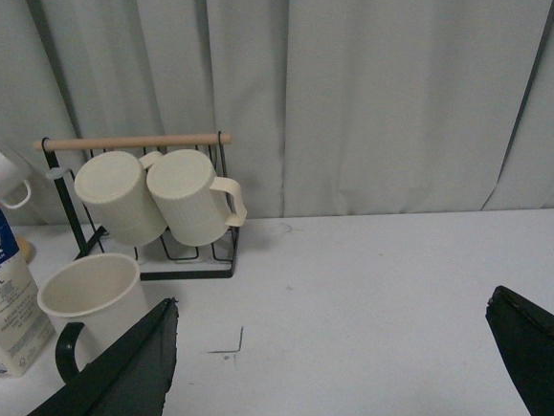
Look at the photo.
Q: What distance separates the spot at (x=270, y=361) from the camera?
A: 39.1 cm
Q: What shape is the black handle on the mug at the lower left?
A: The handle is a curved loop.
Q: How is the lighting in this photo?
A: Soft and fairly even
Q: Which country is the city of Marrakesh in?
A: Marrakesh is in Morocco.
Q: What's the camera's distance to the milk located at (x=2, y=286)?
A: 36.2 cm
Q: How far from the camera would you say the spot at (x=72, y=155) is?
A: 51.5 cm
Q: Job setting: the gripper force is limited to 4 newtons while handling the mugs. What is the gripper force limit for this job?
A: The gripper force is limited to 4 newtons.
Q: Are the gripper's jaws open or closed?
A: Open
